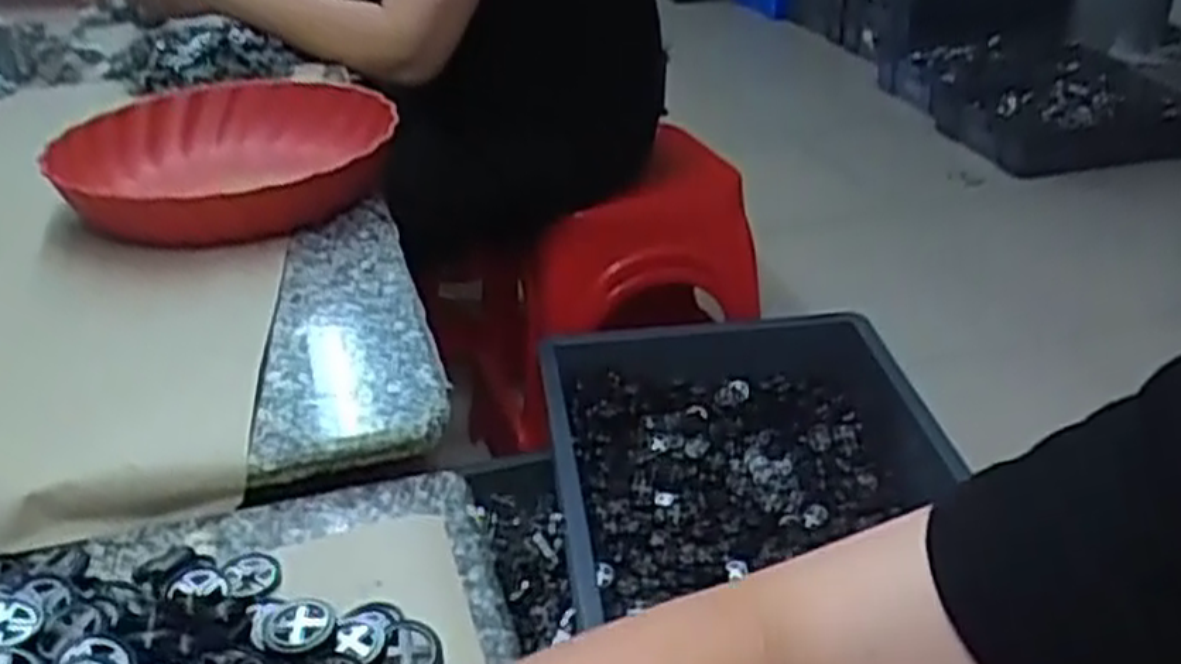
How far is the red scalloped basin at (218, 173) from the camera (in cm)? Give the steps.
Edge pixels: (40, 169), (396, 124)
Real size ≈ 26.5 cm
Size in pixels = √((396 − 40)² + (169 − 124)²) = 359 px
Focal length ≈ 1090 px
Distance from the camera = focal length × real size / size in pixels = 1090 × 26.5 / 359 = 80.5 cm
